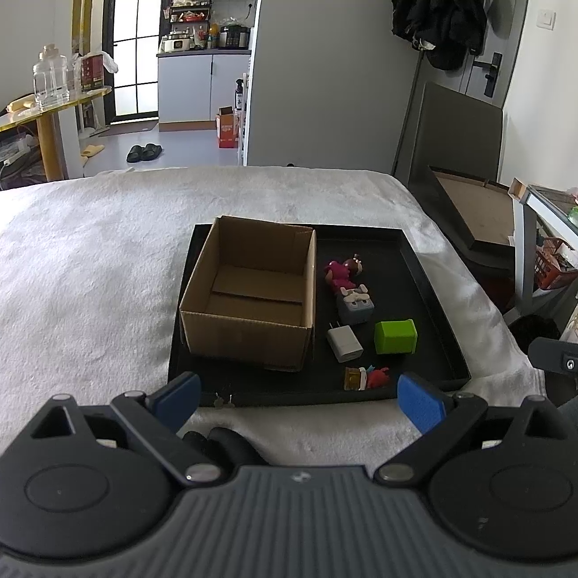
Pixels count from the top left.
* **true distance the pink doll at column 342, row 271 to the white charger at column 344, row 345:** 12.9 cm
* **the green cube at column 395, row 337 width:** 5.8 cm
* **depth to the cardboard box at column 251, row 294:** 47.6 cm
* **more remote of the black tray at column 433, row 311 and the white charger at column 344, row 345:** the black tray
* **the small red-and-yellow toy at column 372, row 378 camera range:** 38.3 cm
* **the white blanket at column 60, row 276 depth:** 47.2 cm
